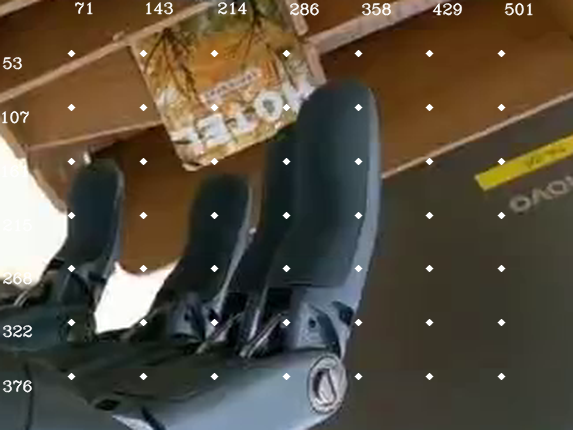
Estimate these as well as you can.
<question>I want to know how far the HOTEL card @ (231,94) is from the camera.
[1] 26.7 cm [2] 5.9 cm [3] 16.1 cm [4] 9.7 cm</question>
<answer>1</answer>
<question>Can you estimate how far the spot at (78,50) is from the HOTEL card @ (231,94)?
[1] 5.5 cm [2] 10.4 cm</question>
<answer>1</answer>
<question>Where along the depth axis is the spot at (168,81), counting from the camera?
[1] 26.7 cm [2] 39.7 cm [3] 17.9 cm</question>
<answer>1</answer>
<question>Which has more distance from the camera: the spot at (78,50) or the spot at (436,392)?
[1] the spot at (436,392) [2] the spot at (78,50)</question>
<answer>1</answer>
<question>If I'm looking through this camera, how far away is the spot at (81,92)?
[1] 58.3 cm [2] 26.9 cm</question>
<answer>2</answer>
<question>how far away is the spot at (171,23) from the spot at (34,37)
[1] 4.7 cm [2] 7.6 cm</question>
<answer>1</answer>
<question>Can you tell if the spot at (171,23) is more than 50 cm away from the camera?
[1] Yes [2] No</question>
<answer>2</answer>
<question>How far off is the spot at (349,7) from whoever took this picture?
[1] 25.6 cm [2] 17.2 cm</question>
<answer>1</answer>
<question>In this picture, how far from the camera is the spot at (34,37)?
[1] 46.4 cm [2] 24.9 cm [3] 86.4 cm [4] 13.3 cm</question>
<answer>2</answer>
